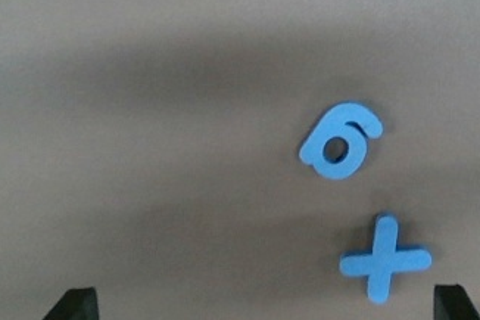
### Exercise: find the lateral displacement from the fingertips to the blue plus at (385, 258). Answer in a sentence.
To line the gripper up with the blue plus at (385, 258), it needs to move 4.4 centimeters to the right.

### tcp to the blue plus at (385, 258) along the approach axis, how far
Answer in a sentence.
The remaining forward travel before the fingers are even with the blue plus at (385, 258) is 6.8 centimeters.

